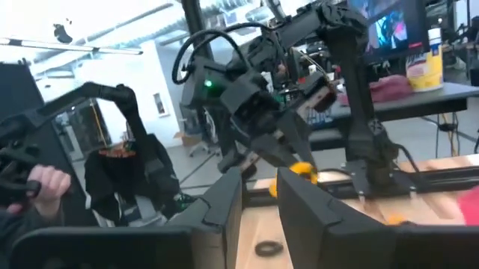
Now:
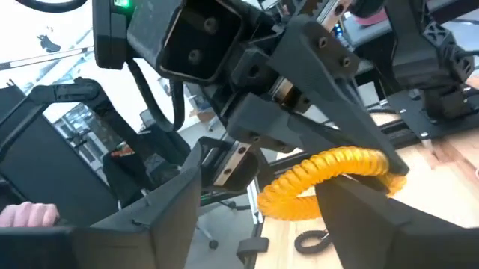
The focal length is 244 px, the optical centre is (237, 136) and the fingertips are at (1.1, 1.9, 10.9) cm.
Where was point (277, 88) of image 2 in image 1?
[276, 133]
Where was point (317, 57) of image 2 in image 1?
[297, 126]
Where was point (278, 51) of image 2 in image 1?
[282, 118]
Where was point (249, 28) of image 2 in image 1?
[269, 105]
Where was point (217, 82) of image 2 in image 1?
[249, 124]
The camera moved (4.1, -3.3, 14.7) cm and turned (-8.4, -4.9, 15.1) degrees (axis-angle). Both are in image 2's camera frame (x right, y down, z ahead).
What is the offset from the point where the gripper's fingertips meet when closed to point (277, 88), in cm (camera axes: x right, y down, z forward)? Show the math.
Match in image 1: (276, 133)
Lens distortion: small
Without the rotation = (276, 133) rotated by (8.4, 4.9, -15.1) degrees = (291, 84)
Disparity in x = 291 - 277 = 14 px
Pixels from centre = 291 - 237 = 54 px
Depth = (focal length * move right - pixels from centre * move ahead) / disparity = (244 * 4.1 - 54 * 14.7) / 14 = (1000.4 - 793.8) / 14 = 206.6 / 14 = 14.8 cm
Right of the camera = (x - centre x) * depth / focal length = (277 - 237) * 14.8 / 244 = 2.4 cm
Down from the camera = (y - centre y) * depth / focal length = (88 - 136) * 14.8 / 244 = -2.9 cm
Offset = (right, down, depth) - fingertips = (2.4, -2.9, 14.8) - (1.1, 1.9, 10.9) = (1.3, -4.8, 3.9) cm
If I closed now, would that point be between the fingertips? no
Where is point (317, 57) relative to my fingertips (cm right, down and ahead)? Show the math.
Match in image 1: (297, 126)
Lens distortion: small, but the point shifts too little to triangulate reliably
Depth by eye: about 11.3 cm
Right of the camera = (x - centre x) * depth / focal length = (317 - 237) * 11.3 / 244 = 3.7 cm
Down from the camera = (y - centre y) * depth / focal length = (57 - 136) * 11.3 / 244 = -3.7 cm
Offset = (right, down, depth) - fingertips = (3.7, -3.7, 11.3) - (1.1, 1.9, 10.9) = (2.6, -5.6, 0.4) cm
If I closed now, would that point be between the fingertips? no
